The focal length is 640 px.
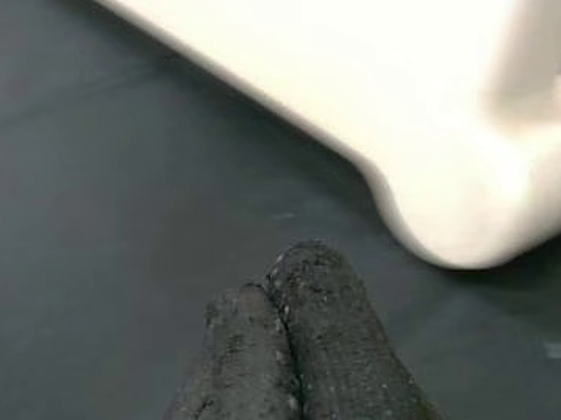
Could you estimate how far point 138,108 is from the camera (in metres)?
0.300

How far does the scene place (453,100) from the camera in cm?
19.1

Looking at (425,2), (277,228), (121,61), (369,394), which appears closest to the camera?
(369,394)

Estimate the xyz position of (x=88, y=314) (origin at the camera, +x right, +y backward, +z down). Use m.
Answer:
(-0.063, -0.200, 0.034)

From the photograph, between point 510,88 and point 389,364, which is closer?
point 389,364

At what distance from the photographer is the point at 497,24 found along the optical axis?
0.172 metres

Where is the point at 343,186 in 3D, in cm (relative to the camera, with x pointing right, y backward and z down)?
(2.4, -25.5, -0.9)

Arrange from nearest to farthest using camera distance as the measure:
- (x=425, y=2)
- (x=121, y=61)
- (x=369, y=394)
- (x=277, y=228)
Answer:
(x=369, y=394)
(x=425, y=2)
(x=277, y=228)
(x=121, y=61)

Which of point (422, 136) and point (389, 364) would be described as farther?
point (422, 136)

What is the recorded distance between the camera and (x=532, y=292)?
215 mm

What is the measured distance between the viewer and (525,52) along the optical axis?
179 mm

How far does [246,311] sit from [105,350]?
4.81 inches

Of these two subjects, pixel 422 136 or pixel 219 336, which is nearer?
pixel 219 336

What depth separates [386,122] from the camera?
0.697ft

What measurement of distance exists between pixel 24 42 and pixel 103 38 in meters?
0.045

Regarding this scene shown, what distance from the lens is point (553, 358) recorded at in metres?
0.195

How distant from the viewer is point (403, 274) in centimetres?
21.9

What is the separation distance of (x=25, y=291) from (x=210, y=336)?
0.150m

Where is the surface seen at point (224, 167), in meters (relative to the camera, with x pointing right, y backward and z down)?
(-0.024, -0.264, -0.017)

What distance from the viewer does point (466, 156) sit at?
0.636 feet

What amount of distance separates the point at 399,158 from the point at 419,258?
0.121 feet

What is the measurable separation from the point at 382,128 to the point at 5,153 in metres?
0.163
